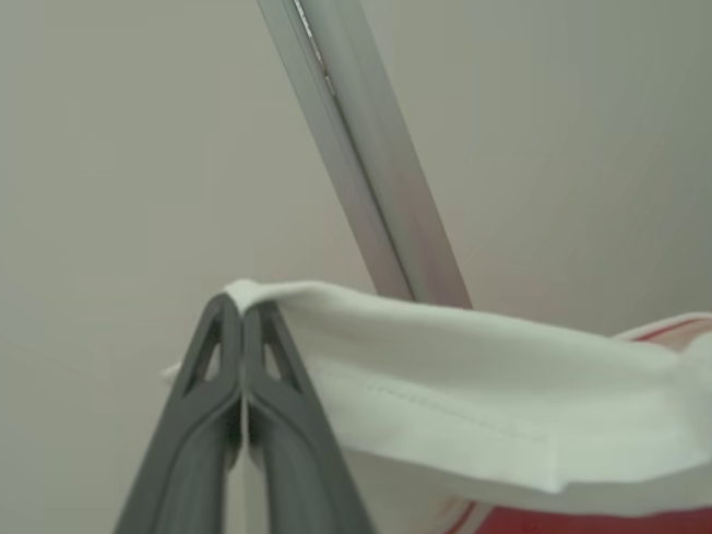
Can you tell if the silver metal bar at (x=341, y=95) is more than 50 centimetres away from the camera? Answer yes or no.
no

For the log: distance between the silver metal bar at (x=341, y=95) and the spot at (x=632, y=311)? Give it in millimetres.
358 millimetres

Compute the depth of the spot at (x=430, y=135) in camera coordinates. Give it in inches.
17.4 inches

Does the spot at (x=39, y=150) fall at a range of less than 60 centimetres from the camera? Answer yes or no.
yes

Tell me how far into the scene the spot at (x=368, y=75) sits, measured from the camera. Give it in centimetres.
40.6 centimetres

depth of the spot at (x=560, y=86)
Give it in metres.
0.491 metres

